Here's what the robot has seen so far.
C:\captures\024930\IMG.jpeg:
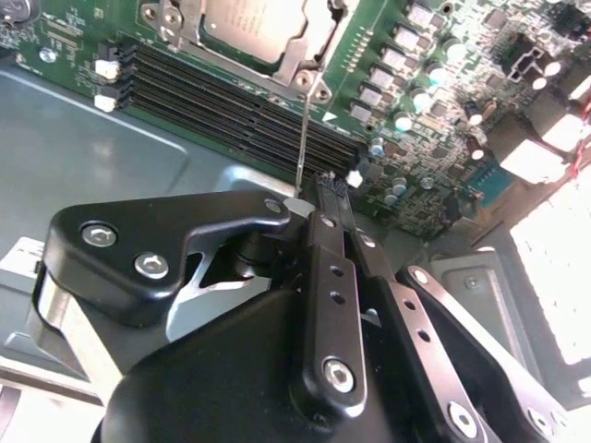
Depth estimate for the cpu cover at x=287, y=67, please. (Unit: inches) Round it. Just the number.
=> 7
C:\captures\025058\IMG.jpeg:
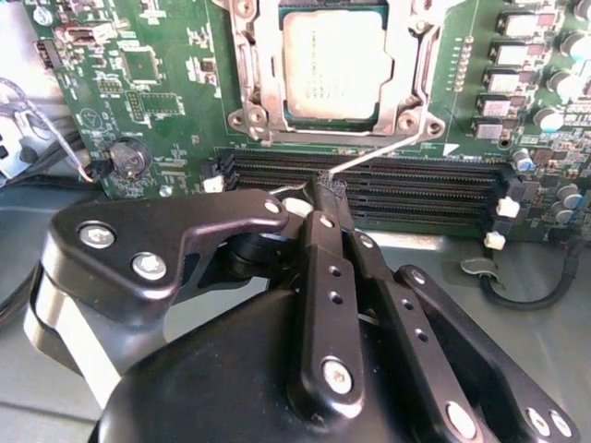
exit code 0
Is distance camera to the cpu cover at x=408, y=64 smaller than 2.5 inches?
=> No
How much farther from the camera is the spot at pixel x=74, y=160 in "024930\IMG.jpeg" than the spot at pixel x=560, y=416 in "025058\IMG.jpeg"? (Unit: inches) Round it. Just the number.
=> 4
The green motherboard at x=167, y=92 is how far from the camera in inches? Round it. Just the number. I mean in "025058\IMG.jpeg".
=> 7
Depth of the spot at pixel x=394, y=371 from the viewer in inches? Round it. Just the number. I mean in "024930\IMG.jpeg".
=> 3
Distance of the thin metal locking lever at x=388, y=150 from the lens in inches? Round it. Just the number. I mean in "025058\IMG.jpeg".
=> 7
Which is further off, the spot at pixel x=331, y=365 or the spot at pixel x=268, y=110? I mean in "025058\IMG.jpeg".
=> spot at pixel x=268, y=110
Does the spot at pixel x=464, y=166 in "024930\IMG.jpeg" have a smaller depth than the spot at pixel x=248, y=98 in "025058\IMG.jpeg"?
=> No
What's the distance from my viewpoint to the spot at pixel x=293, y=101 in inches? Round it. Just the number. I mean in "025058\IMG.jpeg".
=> 6
